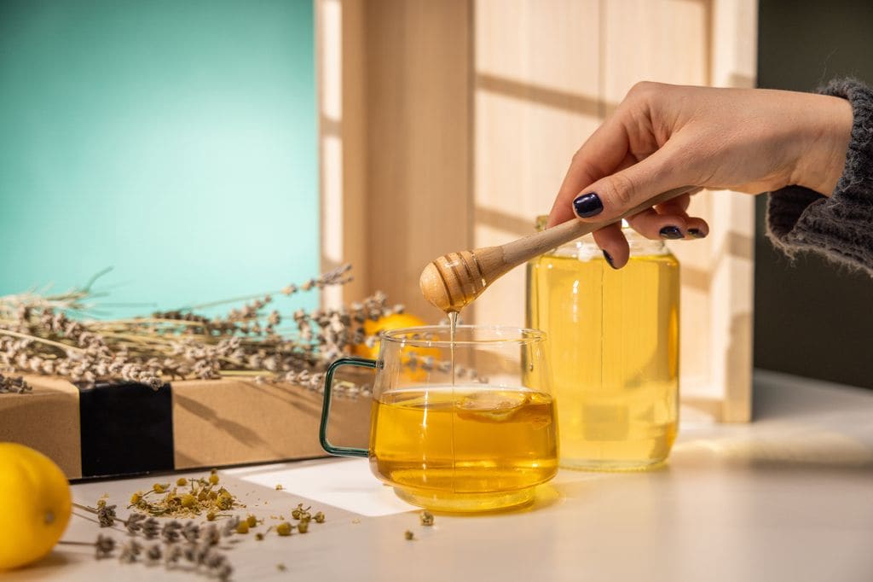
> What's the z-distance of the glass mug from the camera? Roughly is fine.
0.66 meters
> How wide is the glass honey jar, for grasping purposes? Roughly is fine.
0.07 meters
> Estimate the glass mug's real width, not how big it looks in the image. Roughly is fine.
0.11 meters
